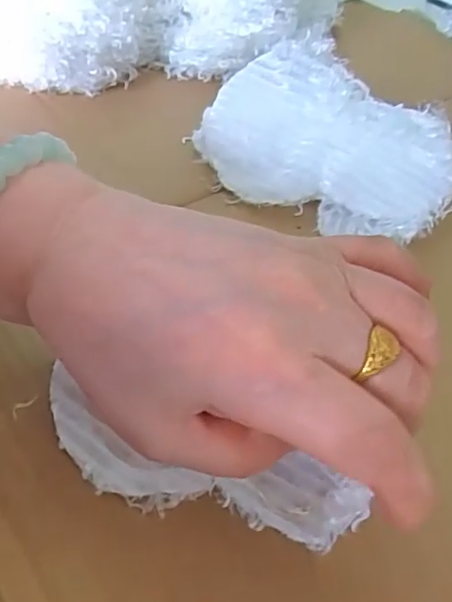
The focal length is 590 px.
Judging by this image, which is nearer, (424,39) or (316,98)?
(316,98)

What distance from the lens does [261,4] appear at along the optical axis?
44.4 cm

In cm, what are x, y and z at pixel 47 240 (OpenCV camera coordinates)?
(-5.4, -1.8, 17.7)

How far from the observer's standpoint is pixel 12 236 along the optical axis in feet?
0.586

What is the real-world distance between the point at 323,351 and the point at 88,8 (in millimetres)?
341

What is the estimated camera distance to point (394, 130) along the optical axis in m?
0.315

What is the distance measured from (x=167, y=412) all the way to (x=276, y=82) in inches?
10.01

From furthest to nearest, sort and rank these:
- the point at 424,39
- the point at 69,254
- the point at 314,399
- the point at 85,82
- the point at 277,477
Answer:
the point at 424,39 → the point at 85,82 → the point at 277,477 → the point at 69,254 → the point at 314,399

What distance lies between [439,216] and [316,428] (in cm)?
19.7

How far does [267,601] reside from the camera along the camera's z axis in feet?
0.607

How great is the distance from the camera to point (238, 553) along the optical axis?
7.64 inches

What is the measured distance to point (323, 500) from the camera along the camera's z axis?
0.205 meters

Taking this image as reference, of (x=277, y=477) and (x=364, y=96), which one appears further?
(x=364, y=96)

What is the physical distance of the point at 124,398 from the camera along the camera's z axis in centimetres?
17.0

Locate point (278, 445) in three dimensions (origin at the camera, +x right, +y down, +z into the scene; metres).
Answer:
(0.016, 0.043, 0.180)

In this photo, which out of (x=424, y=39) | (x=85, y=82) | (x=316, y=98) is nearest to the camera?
(x=316, y=98)

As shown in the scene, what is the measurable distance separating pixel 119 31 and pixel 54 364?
0.884 feet

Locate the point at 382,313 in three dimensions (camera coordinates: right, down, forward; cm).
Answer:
(4.4, 0.4, 16.8)

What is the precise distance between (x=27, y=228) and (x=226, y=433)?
86 mm

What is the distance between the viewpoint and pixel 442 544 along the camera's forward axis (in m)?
0.202

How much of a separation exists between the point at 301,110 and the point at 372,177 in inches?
2.60

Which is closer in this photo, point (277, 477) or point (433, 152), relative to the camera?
point (277, 477)

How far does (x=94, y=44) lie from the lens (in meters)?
0.393
